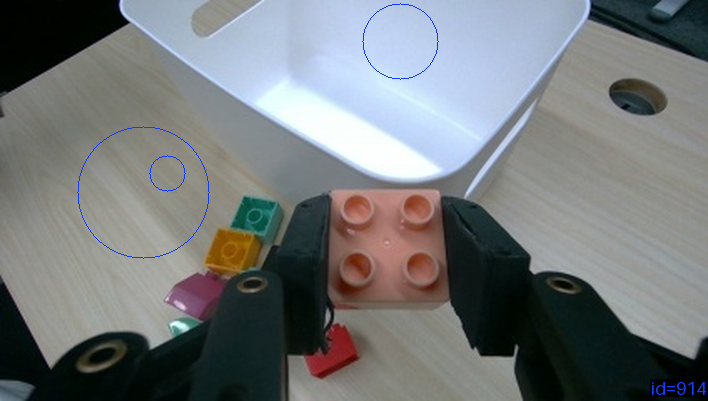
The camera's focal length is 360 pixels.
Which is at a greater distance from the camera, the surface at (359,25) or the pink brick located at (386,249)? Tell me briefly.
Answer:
Probably the surface at (359,25).
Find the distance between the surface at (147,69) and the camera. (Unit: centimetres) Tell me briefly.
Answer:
Maybe 43.0 centimeters.
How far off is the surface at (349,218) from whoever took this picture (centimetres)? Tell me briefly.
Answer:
Roughly 10.7 centimeters from the viewpoint.
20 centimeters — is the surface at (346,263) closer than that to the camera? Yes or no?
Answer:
yes
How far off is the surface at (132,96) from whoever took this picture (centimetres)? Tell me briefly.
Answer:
40.9 centimeters or so.
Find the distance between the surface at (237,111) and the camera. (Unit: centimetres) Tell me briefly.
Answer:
Looks like 19.8 centimeters.
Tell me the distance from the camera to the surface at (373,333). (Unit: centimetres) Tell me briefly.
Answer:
I'd say 26.0 centimeters.
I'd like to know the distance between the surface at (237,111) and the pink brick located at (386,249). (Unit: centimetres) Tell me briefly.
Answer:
Roughly 13.9 centimeters.
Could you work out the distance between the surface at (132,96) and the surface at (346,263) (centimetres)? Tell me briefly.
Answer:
42.2 centimeters
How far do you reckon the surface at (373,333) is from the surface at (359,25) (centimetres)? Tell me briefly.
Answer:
Roughly 27.5 centimeters.
